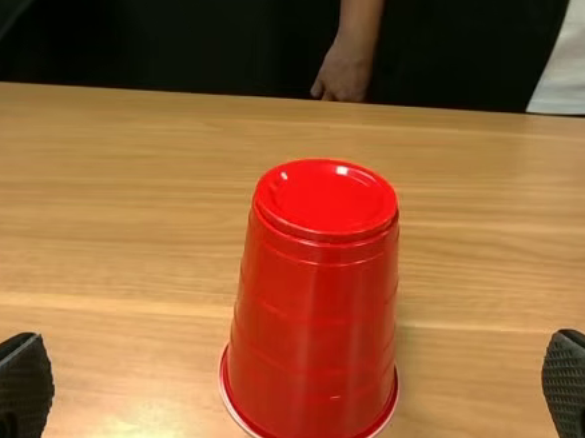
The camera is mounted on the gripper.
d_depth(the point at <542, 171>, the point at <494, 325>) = 0.169 m
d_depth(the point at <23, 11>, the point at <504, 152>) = 0.149 m
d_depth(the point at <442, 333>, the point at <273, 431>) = 0.066 m
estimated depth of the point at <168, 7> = 0.674 m
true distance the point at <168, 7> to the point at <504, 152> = 0.460 m
